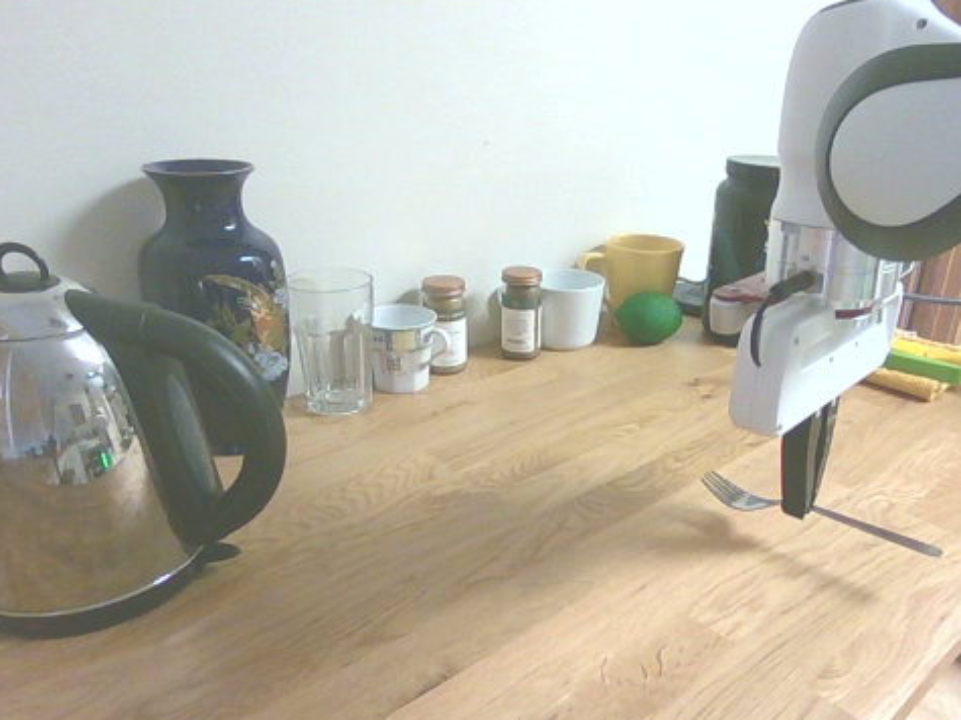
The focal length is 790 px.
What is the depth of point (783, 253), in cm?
51.9
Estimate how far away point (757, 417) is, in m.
0.498
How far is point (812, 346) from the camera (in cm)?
51.4
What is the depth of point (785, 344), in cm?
48.0
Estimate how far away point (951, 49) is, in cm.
35.3
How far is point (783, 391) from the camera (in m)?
0.491
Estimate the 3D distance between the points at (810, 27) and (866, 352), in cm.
23.3
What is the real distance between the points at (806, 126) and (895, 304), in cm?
18.3
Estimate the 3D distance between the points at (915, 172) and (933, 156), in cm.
1.0
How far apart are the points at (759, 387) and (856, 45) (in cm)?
20.5
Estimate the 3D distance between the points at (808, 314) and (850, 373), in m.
0.103
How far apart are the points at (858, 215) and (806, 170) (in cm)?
11.7
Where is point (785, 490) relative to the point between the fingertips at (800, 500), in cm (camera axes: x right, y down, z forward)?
-1.2, -0.8, -0.5
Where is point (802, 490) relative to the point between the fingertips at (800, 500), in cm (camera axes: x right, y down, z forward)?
-0.3, -1.0, -1.6
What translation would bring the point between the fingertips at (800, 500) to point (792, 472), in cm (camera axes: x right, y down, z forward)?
-1.1, -2.3, -1.7
